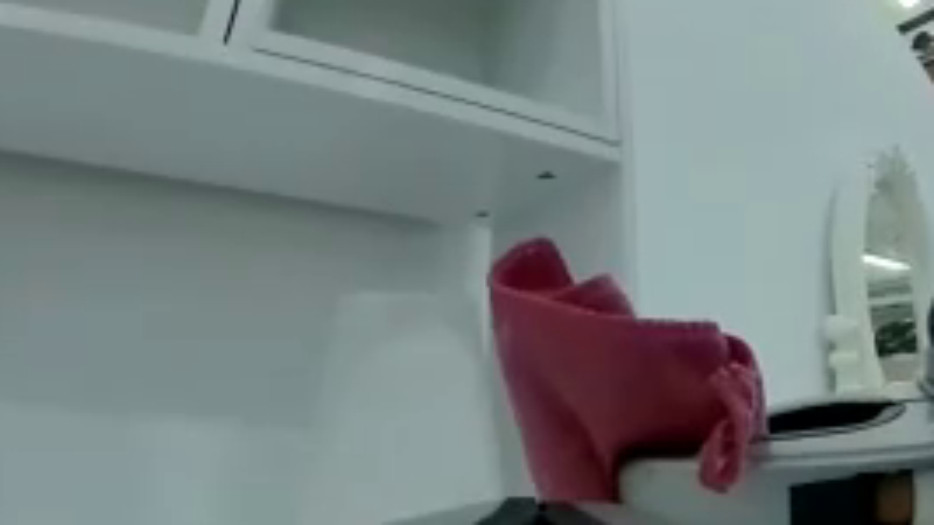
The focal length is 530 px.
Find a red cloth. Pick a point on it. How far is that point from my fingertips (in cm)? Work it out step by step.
Where the fingertips would meet: pixel (559, 495), depth ≈ 11.0 cm
Red cloth: pixel (603, 386), depth ≈ 15.3 cm
Forward = object depth - fingertip depth = 15.3 - 11.0 = 4.3 cm
Right of the fingertips ≈ 1.6 cm
Down from the fingertips ≈ -1.4 cm
Straight-line distance = √(forward² + right² + down²) = √(4.3² + 1.6² + (-1.4)²) = 4.8 cm
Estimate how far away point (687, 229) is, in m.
0.75
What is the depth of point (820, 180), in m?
0.98
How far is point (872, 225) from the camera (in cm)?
112.5
